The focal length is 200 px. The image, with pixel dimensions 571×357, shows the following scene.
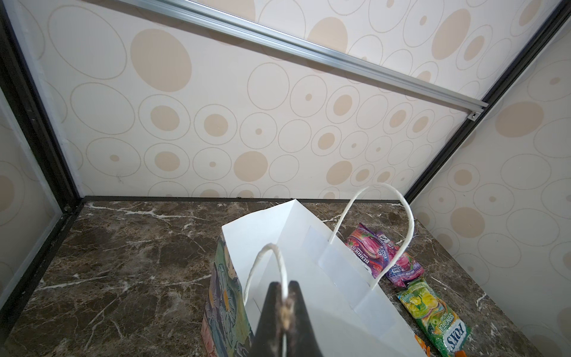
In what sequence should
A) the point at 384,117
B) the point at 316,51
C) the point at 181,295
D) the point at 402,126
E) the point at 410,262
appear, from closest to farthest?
the point at 181,295, the point at 316,51, the point at 410,262, the point at 384,117, the point at 402,126

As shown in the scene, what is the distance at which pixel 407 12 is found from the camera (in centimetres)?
46.0

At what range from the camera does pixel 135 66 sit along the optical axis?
386 mm

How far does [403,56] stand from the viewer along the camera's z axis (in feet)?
1.719

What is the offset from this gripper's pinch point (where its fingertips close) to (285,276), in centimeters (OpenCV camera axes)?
(0.2, -0.7, 0.1)

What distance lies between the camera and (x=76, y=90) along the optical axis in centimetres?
38.2

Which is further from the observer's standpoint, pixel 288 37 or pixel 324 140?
pixel 324 140

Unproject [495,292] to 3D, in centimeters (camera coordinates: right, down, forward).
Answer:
(71.4, 35.4, 66.2)

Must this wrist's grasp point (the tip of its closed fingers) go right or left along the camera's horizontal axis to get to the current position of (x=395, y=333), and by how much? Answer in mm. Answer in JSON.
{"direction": "right", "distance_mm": 108}

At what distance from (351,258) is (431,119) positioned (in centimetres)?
70.4

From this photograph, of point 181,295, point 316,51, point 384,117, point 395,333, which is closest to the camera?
point 395,333

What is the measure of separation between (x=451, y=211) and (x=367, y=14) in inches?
29.76

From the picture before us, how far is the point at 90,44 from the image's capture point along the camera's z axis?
35.0 cm

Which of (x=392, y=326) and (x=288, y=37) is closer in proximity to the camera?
(x=392, y=326)

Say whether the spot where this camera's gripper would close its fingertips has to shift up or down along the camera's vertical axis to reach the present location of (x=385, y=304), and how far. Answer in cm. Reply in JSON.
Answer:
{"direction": "down", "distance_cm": 6.7}

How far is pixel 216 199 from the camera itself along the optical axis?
60.3 centimetres

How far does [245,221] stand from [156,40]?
1.228ft

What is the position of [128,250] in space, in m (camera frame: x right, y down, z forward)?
(-0.329, 0.143, 0.423)

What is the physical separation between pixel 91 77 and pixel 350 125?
62.4 centimetres

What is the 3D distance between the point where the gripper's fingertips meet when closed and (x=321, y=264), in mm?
177

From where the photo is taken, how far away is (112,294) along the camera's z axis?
1.181ft

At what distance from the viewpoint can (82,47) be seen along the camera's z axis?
0.349m

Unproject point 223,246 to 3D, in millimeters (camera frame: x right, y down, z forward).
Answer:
(-59, 63, 199)

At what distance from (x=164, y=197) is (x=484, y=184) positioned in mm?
1064

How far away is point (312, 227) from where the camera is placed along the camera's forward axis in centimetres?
25.6

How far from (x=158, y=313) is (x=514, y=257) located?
0.999m
